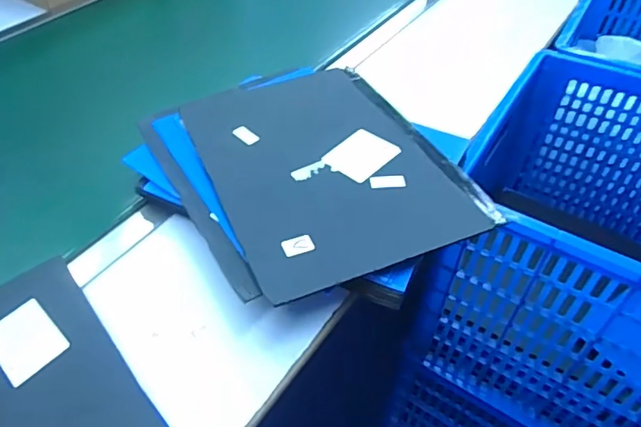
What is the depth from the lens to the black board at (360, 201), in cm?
63.6
